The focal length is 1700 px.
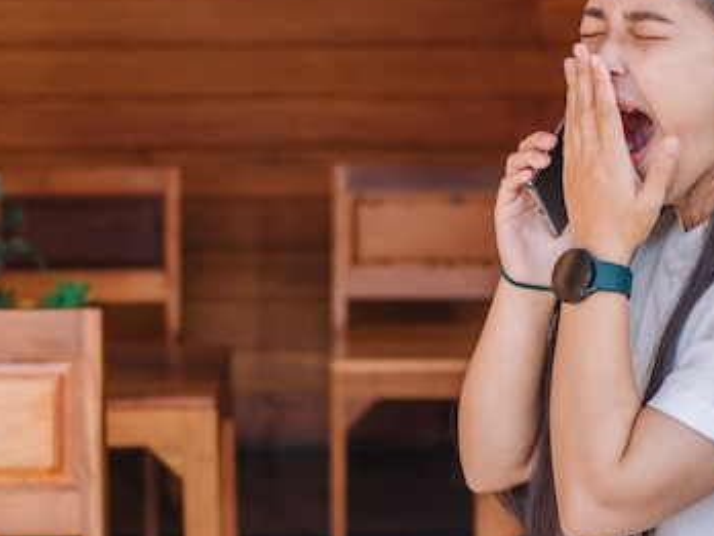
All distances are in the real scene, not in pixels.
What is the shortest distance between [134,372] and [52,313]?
1.15 m

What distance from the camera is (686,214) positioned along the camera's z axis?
61.0 inches

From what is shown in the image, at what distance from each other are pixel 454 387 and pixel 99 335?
1568 mm

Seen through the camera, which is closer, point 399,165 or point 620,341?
point 620,341

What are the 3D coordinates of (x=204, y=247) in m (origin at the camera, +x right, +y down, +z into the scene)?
(-0.38, -0.05, 4.30)

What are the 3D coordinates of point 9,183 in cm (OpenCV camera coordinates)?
(-73, -18, 364)

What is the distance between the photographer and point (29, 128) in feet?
13.9

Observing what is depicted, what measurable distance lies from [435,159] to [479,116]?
0.15m

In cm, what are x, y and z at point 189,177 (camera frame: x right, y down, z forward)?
(-41, -22, 425)

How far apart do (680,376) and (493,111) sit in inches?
114

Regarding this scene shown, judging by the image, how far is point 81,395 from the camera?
1947mm

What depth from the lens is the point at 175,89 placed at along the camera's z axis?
4.20 metres

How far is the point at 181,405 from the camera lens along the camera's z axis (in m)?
2.87

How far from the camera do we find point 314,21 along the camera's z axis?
4156 millimetres

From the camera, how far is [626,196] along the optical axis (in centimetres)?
137

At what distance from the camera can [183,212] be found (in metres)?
4.27

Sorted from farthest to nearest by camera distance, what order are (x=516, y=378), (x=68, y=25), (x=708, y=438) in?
(x=68, y=25) → (x=516, y=378) → (x=708, y=438)

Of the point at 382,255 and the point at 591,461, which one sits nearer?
the point at 591,461

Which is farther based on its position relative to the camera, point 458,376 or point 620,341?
point 458,376

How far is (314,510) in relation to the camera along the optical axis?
3.91m

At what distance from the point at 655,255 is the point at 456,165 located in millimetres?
2539

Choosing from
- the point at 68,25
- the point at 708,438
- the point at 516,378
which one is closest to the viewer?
the point at 708,438

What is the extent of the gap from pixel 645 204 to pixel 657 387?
183mm
